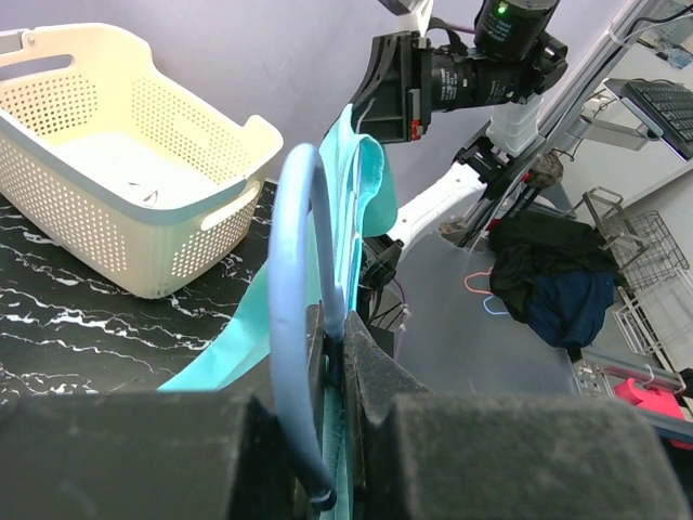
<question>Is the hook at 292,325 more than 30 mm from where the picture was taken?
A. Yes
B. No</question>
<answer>A.</answer>
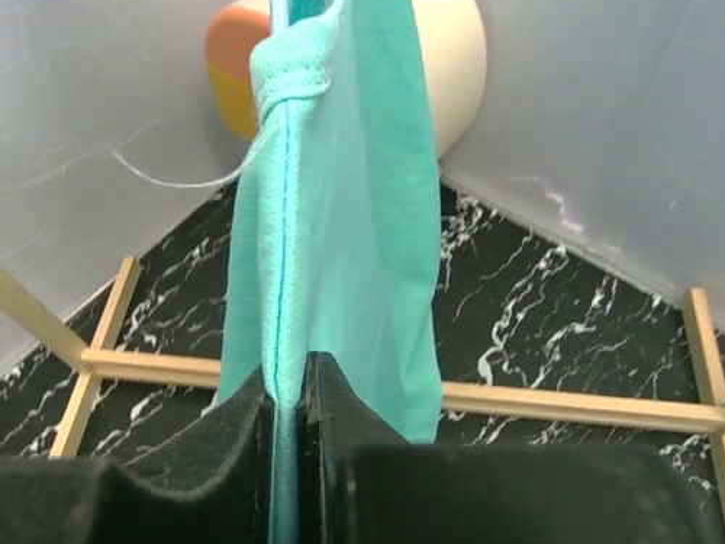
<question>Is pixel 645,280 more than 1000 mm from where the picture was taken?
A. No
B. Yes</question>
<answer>A.</answer>
